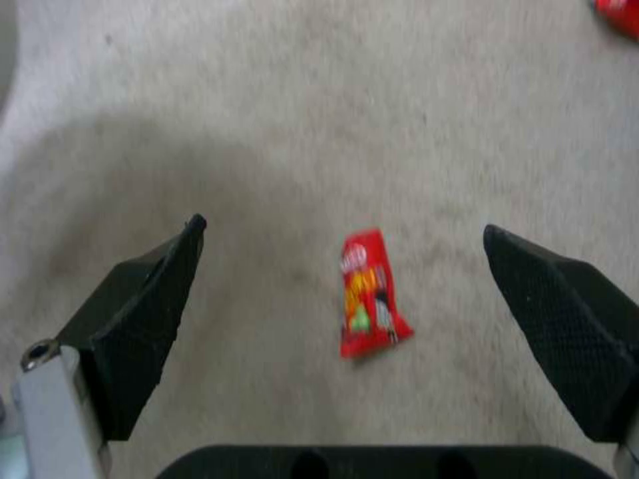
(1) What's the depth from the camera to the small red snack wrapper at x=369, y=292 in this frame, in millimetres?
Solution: 205 mm
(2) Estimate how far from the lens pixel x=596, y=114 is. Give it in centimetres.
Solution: 25.0 cm
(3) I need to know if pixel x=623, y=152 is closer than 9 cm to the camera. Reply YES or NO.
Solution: NO
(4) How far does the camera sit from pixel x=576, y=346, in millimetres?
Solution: 81 mm
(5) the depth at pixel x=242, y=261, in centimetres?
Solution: 23.0 cm
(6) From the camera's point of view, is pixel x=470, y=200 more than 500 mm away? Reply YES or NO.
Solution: NO
